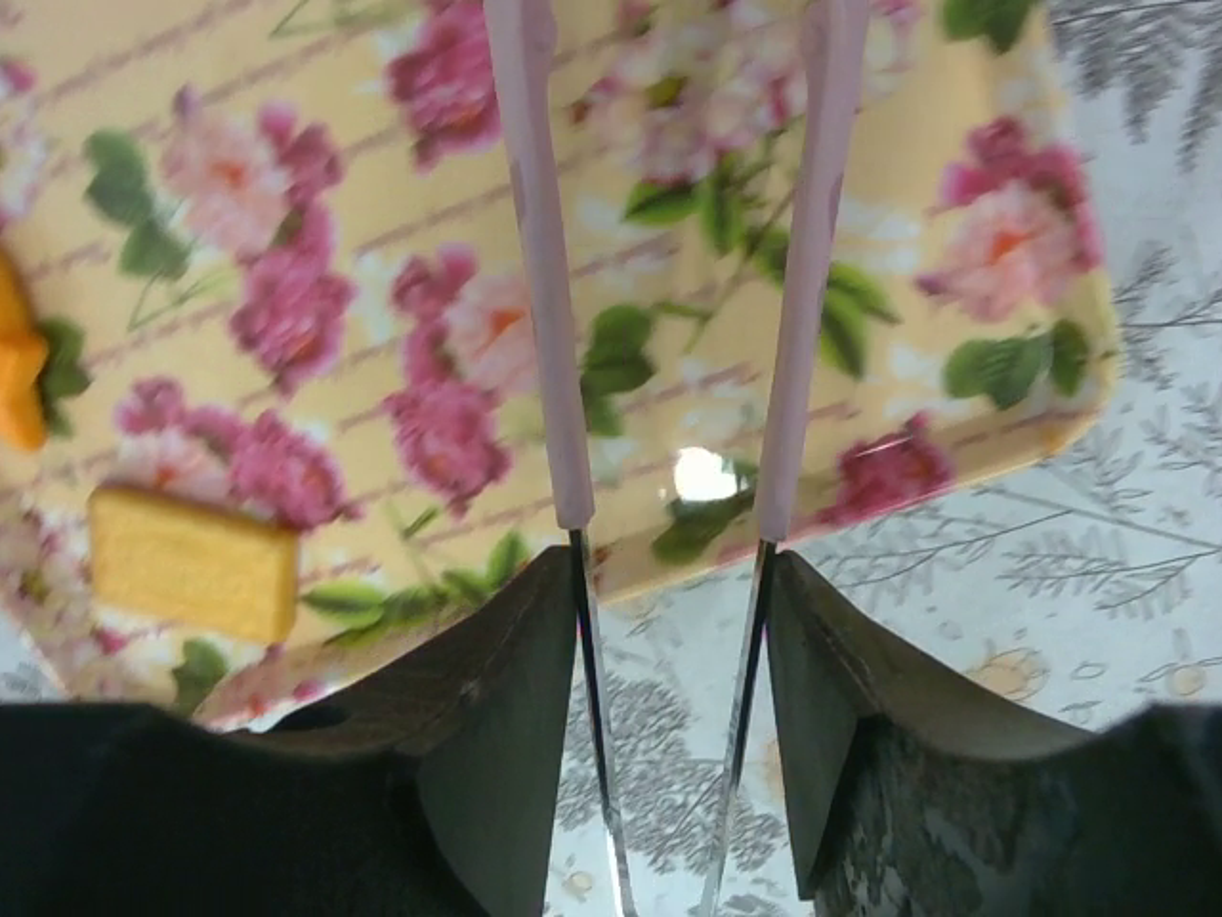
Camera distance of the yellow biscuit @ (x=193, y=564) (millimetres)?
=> 223 millimetres.
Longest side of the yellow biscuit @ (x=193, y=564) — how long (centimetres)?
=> 5.7 centimetres.
